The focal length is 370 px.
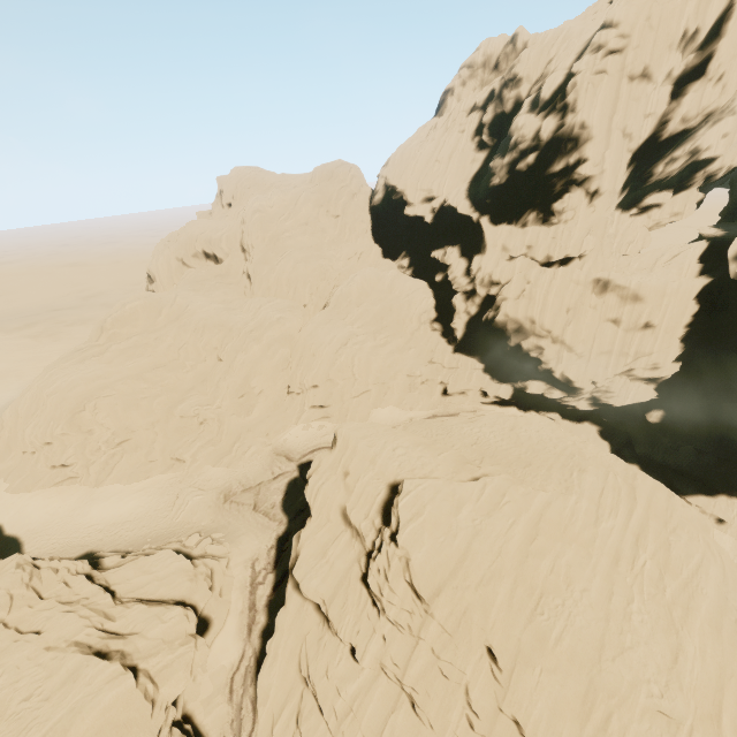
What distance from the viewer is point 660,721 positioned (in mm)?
15055

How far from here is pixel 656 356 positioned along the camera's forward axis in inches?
1438

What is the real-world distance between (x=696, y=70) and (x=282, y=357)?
45.9m

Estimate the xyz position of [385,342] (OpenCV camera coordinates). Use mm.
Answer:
(2127, -3300, 46938)

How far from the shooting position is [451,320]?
47.2 metres

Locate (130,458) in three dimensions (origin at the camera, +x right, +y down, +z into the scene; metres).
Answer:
(-24.86, 9.45, 38.53)

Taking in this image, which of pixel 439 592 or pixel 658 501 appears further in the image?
pixel 658 501

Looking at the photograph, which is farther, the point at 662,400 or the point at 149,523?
the point at 662,400

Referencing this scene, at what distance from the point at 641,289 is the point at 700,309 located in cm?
659

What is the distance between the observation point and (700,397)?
35.4m

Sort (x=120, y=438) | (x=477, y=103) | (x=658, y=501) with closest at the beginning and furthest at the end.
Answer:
(x=658, y=501), (x=120, y=438), (x=477, y=103)

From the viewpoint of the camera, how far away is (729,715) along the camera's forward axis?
1675cm

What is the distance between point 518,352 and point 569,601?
2767cm

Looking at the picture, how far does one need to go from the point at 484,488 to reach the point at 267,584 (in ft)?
61.6

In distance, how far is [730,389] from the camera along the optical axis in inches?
1305

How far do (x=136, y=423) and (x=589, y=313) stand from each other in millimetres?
47553

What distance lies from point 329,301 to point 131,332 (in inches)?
936

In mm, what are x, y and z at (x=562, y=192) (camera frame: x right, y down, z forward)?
(19187, -17365, 36438)

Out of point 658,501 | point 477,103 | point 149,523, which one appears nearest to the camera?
point 658,501

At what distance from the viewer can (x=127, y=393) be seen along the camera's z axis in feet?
125

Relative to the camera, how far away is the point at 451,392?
1811 inches

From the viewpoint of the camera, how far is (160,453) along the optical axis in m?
39.4

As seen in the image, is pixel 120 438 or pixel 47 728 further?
pixel 120 438
